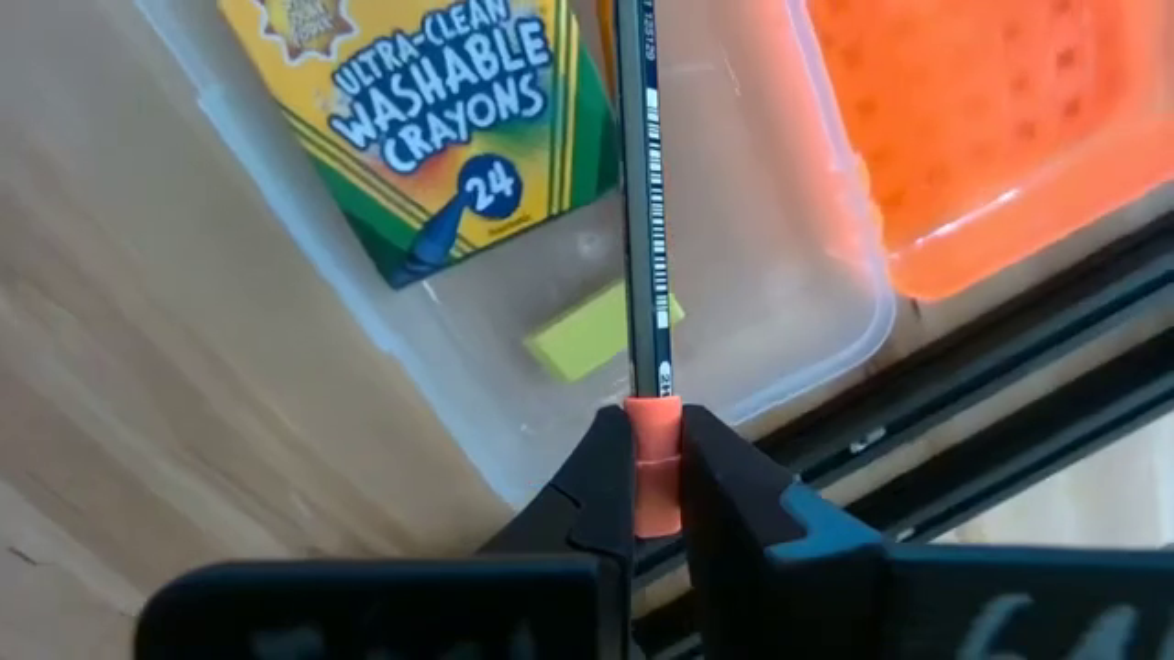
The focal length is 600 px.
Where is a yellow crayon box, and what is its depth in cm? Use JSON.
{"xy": [441, 110], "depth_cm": 14.4}
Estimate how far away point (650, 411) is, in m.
0.097
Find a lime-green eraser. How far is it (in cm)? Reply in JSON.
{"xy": [602, 334], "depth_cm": 20.3}
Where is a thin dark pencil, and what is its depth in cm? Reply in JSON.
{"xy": [641, 202], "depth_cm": 9.7}
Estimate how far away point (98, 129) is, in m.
0.161
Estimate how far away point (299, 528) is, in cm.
22.0
